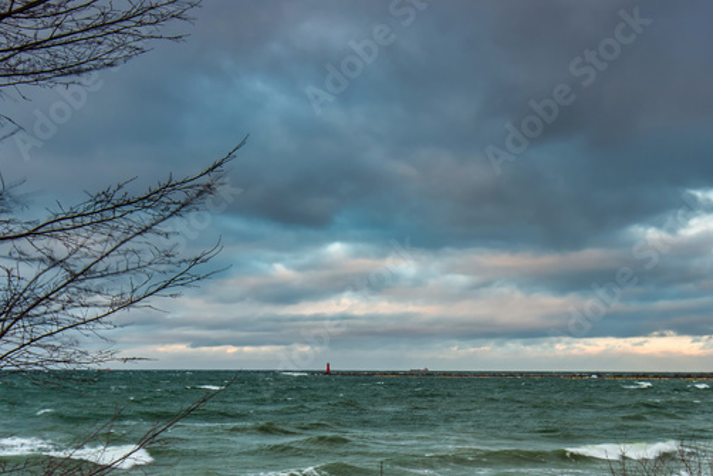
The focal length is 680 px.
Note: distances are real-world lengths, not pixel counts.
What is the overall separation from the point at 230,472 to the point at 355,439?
6.89 meters

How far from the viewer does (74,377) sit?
3.43 m

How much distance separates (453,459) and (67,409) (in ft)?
70.4

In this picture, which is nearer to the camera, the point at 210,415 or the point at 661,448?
the point at 661,448

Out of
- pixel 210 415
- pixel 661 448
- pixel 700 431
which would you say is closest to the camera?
pixel 661 448

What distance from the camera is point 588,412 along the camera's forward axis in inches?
1248

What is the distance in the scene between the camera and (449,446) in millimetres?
19068

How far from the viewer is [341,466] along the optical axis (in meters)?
15.9

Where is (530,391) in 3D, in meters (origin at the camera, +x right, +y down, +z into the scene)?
(15.08, 13.33, 56.39)

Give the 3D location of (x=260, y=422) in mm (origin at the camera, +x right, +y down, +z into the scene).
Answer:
(-3581, 7271, 26857)

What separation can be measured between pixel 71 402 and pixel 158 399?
18.3 feet

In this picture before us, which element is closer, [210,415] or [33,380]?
[33,380]

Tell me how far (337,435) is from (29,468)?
19.1 m

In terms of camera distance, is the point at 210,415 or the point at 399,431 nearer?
the point at 399,431

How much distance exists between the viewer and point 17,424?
26278 mm

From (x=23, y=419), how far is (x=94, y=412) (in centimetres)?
337

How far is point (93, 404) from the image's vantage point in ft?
117

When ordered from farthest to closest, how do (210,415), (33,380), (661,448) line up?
(210,415)
(661,448)
(33,380)

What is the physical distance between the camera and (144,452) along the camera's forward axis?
17.5 meters

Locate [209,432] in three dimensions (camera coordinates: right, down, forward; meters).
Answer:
(-4.80, 6.65, 23.53)

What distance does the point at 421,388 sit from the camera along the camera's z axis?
210 feet

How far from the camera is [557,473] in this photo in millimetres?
14066

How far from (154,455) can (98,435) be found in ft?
50.9
